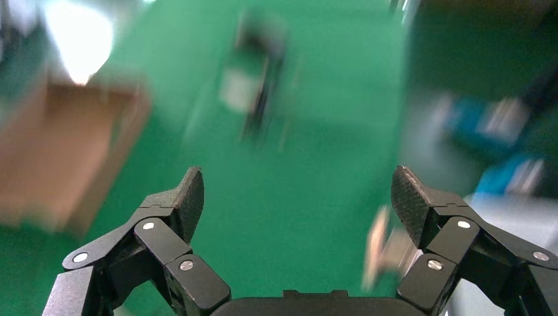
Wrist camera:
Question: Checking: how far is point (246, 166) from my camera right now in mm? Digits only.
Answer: 374

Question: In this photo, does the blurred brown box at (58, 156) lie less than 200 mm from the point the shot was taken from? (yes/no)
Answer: No.

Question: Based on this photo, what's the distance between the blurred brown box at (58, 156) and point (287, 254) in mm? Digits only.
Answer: 319

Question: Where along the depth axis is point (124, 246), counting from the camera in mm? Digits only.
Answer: 100

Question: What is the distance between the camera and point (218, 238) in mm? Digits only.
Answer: 342

